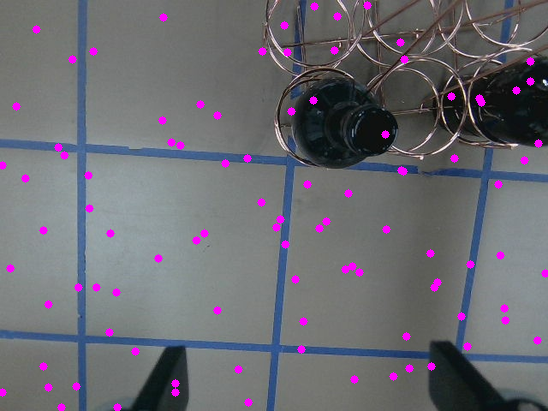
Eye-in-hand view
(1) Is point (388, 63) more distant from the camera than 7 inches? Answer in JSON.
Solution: {"answer": true}
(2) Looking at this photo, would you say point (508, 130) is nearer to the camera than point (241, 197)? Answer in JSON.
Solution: {"answer": true}
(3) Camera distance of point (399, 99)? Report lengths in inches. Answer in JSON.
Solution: {"answer_in": 18.2}
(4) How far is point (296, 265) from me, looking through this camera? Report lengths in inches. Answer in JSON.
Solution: {"answer_in": 19.3}
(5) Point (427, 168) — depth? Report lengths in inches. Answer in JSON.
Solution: {"answer_in": 18.7}
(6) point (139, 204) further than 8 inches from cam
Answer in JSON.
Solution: {"answer": true}
